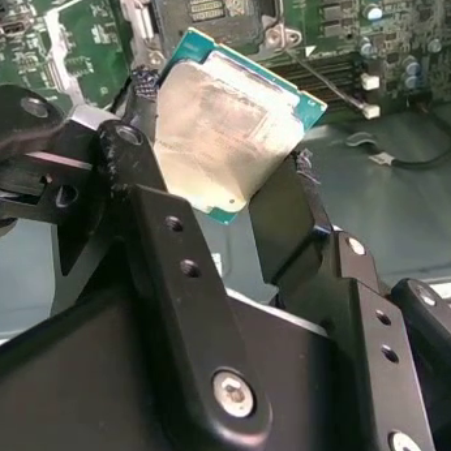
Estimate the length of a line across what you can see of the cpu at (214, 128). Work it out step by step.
True size ≈ 4.0 cm
Edges: (157, 95), (276, 164)
Size in pixels = √((276 - 157)² + (164 - 95)²) = 138 px
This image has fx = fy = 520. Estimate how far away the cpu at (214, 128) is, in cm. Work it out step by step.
Distance from the camera = focal length · true size / size in pixels = 520 · 4.0 / 138 = 15.1 cm
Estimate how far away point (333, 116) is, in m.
0.33
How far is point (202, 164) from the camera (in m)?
0.15
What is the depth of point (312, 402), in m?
0.08
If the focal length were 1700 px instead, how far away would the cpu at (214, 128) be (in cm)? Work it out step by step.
Distance from the camera = focal length · true size / size in pixels = 1700 · 4.0 / 138 = 49.3 cm
